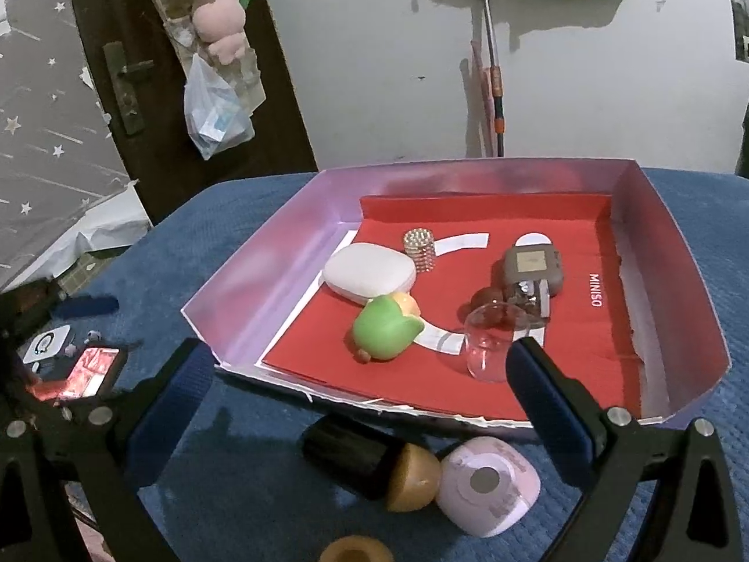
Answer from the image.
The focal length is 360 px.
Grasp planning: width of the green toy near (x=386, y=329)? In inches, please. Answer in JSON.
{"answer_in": 1.5}
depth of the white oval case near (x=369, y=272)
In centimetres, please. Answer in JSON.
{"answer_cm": 28.5}
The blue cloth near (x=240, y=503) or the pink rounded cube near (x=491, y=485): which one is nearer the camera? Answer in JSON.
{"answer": "pink rounded cube"}
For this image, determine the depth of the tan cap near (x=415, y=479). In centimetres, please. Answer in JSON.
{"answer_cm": 13.4}
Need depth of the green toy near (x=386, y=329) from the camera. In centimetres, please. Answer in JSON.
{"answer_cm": 22.0}
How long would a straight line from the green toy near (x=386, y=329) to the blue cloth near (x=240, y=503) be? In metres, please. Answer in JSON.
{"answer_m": 0.146}
